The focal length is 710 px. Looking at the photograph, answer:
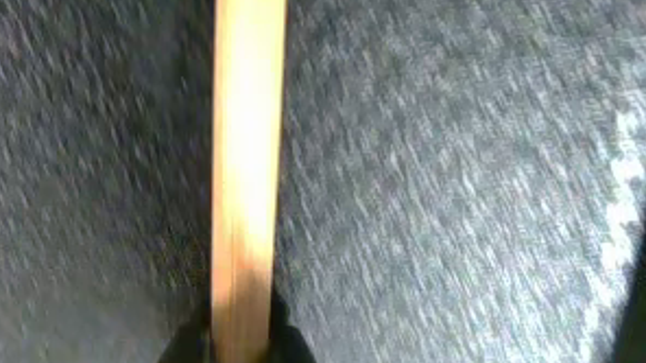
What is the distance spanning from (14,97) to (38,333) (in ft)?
0.115

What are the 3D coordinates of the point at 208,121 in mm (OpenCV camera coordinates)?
(-13, -7, 78)

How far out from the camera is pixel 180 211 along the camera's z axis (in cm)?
8.3

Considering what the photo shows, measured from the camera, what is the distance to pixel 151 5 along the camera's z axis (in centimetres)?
7.1

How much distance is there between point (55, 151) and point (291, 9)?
0.032 m

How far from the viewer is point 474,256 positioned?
9.6 cm

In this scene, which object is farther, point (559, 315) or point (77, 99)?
point (559, 315)

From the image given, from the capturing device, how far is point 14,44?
73 millimetres

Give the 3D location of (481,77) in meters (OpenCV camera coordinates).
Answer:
(0.017, -0.012, 0.081)

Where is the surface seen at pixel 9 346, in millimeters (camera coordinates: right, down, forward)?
(-43, 23, 95)

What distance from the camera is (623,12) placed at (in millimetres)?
77

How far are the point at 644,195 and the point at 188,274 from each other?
55 millimetres

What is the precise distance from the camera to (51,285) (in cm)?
9.0

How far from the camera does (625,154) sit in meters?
0.087

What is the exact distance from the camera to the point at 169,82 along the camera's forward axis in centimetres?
7.5

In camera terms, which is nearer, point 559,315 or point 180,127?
point 180,127

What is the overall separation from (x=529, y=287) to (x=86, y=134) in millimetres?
61

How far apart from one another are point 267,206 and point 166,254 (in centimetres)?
1.6

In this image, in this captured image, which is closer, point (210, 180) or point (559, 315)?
point (210, 180)

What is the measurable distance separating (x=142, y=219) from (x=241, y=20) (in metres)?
0.029

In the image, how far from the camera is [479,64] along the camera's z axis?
8.0 centimetres
